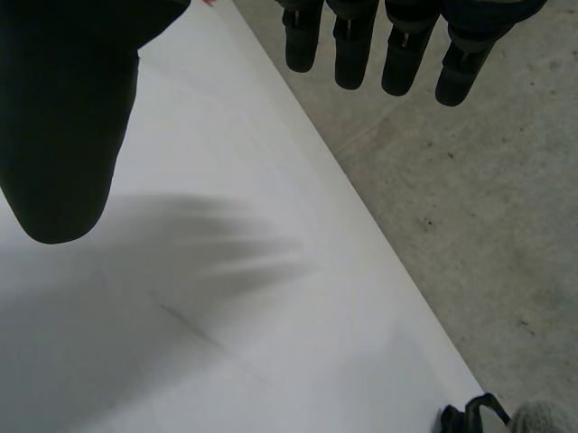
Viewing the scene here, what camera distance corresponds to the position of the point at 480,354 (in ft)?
1.847

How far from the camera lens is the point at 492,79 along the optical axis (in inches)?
22.19

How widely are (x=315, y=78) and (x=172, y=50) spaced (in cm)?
40.4

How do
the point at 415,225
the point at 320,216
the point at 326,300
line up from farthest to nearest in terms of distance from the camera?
the point at 415,225 > the point at 320,216 > the point at 326,300

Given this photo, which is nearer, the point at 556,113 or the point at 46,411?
the point at 46,411

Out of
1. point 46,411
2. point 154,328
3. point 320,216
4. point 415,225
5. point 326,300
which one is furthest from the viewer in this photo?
point 415,225

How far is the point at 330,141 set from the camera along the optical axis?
27.59 inches

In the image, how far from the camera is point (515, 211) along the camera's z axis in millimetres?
545

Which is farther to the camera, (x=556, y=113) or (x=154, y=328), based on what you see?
(x=556, y=113)

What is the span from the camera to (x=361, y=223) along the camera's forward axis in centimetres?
56.0

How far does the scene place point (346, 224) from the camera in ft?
1.610

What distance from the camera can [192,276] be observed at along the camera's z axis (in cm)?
20.8

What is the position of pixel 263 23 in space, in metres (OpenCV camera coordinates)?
(-0.050, -0.422, 0.786)

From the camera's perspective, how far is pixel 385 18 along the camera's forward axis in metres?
0.651

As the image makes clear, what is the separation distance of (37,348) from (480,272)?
0.596m

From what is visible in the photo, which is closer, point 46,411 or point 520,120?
point 46,411

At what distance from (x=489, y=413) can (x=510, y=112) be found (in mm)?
456

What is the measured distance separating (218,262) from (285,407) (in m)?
0.096

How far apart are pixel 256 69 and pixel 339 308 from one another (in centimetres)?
44.9

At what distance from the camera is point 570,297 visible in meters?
0.509

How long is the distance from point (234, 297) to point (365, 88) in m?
0.558

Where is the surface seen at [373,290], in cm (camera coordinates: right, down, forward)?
(10.4, 9.2, 42.2)

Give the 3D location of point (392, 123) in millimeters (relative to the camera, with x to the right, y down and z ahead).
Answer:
(192, -163, 642)
